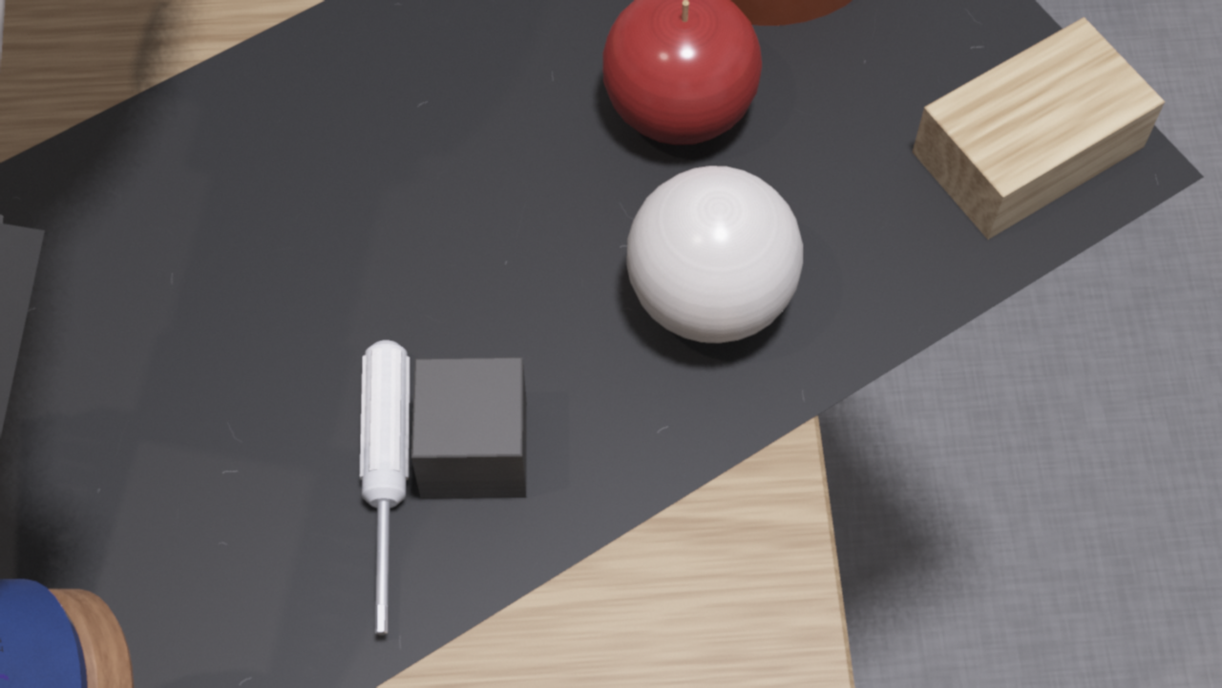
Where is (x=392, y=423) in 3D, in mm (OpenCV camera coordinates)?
(-81, 30, 677)

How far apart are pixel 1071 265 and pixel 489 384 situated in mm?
895

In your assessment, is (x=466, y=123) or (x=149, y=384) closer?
(x=149, y=384)

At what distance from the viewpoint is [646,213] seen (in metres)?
0.68

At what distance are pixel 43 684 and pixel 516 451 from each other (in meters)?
0.20

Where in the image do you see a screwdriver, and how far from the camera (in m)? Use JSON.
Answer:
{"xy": [384, 449], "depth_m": 0.671}

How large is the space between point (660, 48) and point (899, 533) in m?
0.71

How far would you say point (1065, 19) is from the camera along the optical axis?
1563 mm

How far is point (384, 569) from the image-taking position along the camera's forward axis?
656 millimetres

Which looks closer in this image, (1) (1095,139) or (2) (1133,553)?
(1) (1095,139)

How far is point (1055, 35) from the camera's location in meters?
0.74

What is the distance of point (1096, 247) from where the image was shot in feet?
4.78

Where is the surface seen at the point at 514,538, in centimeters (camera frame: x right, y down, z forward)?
(-3.6, 7.2, 67.3)

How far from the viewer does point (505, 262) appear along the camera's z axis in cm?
72.7

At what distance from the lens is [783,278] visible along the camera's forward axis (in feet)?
2.20

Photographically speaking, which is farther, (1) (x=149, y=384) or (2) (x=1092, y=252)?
(2) (x=1092, y=252)

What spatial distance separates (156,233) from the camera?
0.73 metres

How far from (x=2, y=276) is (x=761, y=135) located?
368mm
